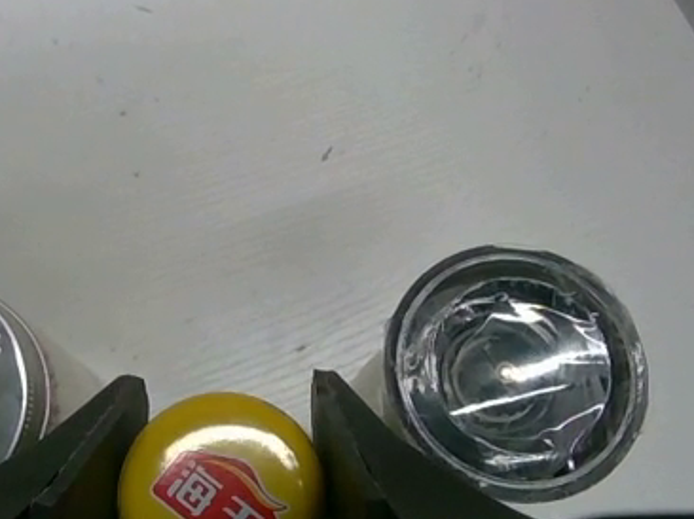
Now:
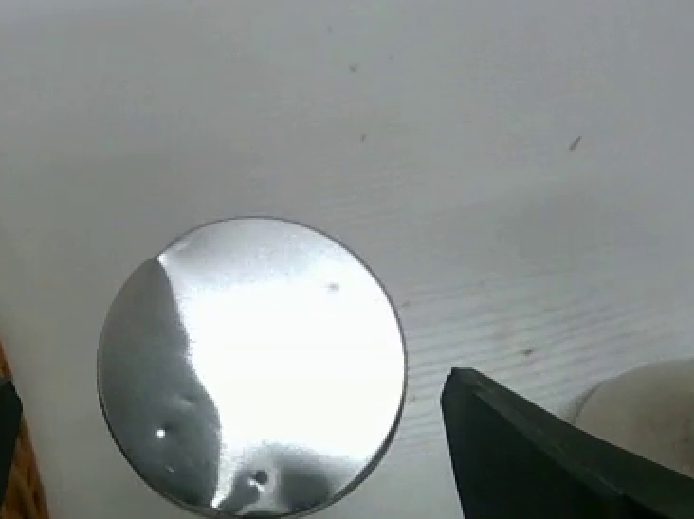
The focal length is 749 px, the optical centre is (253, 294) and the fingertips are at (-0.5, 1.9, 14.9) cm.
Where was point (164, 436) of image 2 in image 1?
out of view
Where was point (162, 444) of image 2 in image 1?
out of view
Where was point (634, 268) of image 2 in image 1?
[389, 259]
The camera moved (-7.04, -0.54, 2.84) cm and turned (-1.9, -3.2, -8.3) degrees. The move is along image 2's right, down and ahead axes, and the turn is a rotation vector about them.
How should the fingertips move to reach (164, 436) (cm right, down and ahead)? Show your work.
Match in image 1: out of view, so can't triangulate
Depth by eye ≈ 13.4 cm
Right of the camera = (x - centre x) · depth / focal length = (164 - 253) · 13.4 / 749 = -1.6 cm
Down from the camera = (y - centre y) · depth / focal length = (436 - 294) · 13.4 / 749 = 2.5 cm
Offset = (right, down, depth) - fingertips = (-1.6, 2.5, 13.4) - (-0.5, 1.9, 14.9) = (-1.1, 0.6, -1.5) cm
Between the fingers? yes
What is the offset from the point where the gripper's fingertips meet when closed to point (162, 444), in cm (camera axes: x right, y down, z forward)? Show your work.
Match in image 1: out of view, so can't triangulate
Depth by eye ≈ 13.4 cm
Right of the camera = (x - centre x) · depth / focal length = (162 - 253) · 13.4 / 749 = -1.6 cm
Down from the camera = (y - centre y) · depth / focal length = (444 - 294) · 13.4 / 749 = 2.7 cm
Offset = (right, down, depth) - fingertips = (-1.6, 2.7, 13.4) - (-0.5, 1.9, 14.9) = (-1.1, 0.8, -1.5) cm
Between the fingers? yes
